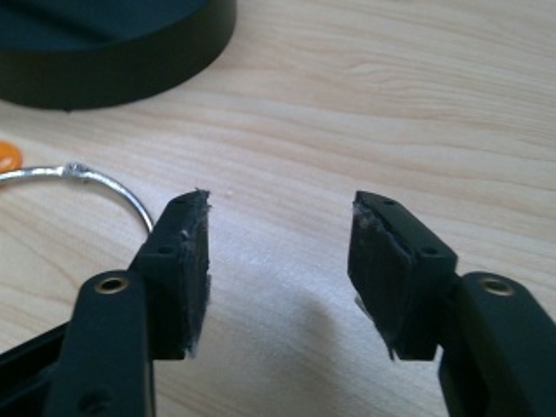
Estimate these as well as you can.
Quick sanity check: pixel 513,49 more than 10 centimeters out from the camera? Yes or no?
yes
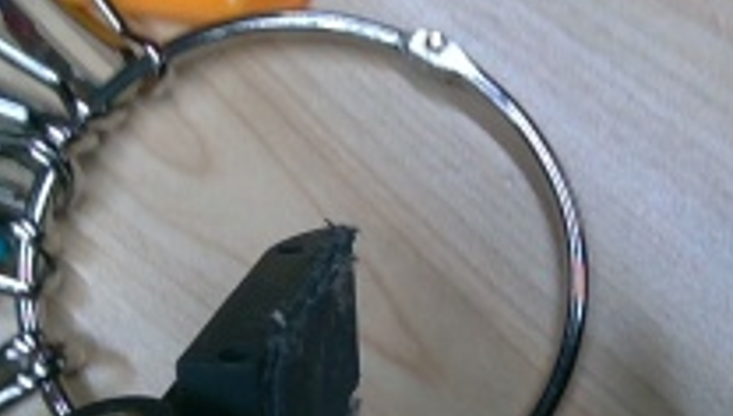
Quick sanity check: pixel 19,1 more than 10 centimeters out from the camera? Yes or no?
yes
